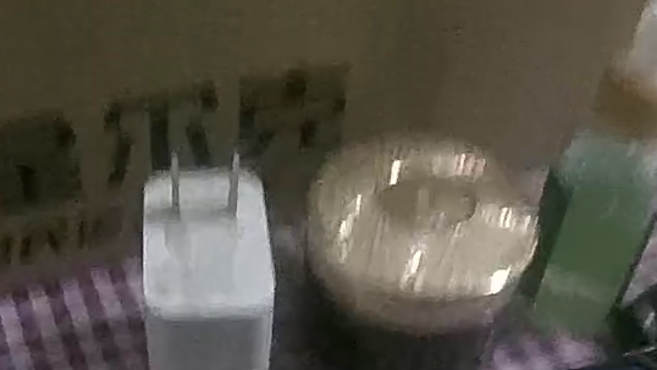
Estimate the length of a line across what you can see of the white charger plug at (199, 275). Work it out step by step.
True size ≈ 2.8 cm
Edges: (142, 275), (274, 275)
Size in the image = 274 − 142 = 132 px
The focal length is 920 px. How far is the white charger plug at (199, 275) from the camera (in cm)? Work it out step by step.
Distance = focal length × true size ÷ size in the image = 920 × 2.8 ÷ 132 = 19.5 cm
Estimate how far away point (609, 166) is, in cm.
21.1
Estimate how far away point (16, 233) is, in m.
0.235
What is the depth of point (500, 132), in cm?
27.5
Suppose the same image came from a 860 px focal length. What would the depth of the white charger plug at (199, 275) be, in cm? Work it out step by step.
Distance = focal length × true size ÷ size in the image = 860 × 2.8 ÷ 132 = 18.2 cm
